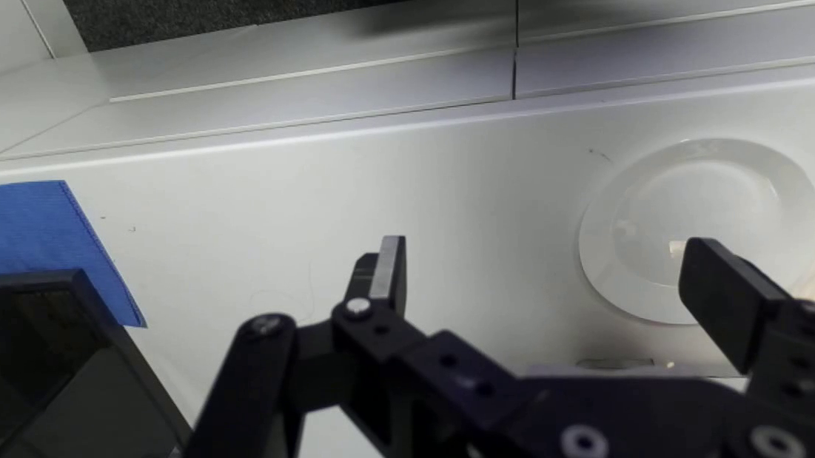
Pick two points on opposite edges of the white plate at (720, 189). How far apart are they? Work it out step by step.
Physical size ≈ 18.6 cm
Opposite edges: (595, 288), (788, 158)
Apparent size = √((788 - 595)² + (288 - 158)²) = 233 px
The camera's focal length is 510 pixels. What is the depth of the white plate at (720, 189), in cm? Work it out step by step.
Distance = focal length · physical size / apparent size = 510 · 18.6 / 233 = 40.7 cm
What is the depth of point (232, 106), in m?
0.581
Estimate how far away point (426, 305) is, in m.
0.530
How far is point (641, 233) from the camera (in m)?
0.446
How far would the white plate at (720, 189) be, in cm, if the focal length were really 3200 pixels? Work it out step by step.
Distance = focal length · physical size / apparent size = 3200 · 18.6 / 233 = 255.5 cm
